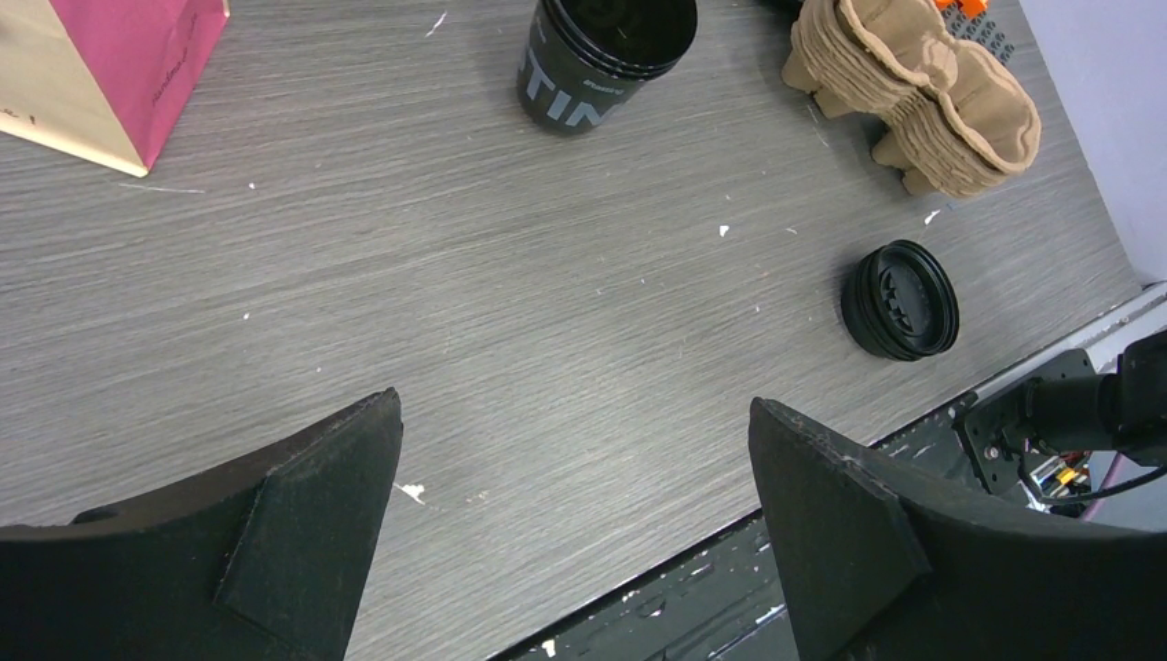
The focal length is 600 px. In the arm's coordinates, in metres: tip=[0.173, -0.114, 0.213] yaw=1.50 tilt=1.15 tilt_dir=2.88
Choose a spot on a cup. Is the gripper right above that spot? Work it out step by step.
Cup: pixel (597, 75)
Where the gripper would land: (440, 446)
Error right in the image ≈ 0.057 m
Error up in the image ≈ 0.187 m
Image right, in the arm's axes = (cos(yaw), sin(yaw)) = (cos(1.50), sin(1.50)) = (0.071, 0.997)
Image up, in the arm's axes = (-sin(yaw), cos(yaw)) = (-0.997, 0.071)
Move = error right * image right + error up * image up = 0.057 * (0.071, 0.997) + 0.187 * (-0.997, 0.071) = (-0.182, 0.070) m
Target = tip + move = (0.173, -0.114) + (-0.182, 0.070) = (-0.009, -0.044) m
Distance to move = sqrt((-0.182)^2 + 0.070^2) = 0.195 m
Lined up (within 0.02 m)? 0.195 >= 0.02, so no
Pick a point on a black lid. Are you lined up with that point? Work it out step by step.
Black lid: pixel (902, 313)
Where the gripper would land: (440, 446)
Error right in the image ≈ 0.342 m
Error up in the image ≈ 0.104 m
Image right, in the arm's axes = (cos(yaw), sin(yaw)) = (cos(1.50), sin(1.50)) = (0.071, 0.997)
Image up, in the arm's axes = (-sin(yaw), cos(yaw)) = (-0.997, 0.071)
Move = error right * image right + error up * image up = 0.342 * (0.071, 0.997) + 0.104 * (-0.997, 0.071) = (-0.079, 0.348) m
Target = tip + move = (0.173, -0.114) + (-0.079, 0.348) = (0.094, 0.234) m
Distance to move = sqrt((-0.079)^2 + 0.348^2) = 0.357 m
Lined up (within 0.02 m)? 0.357 >= 0.02, so no
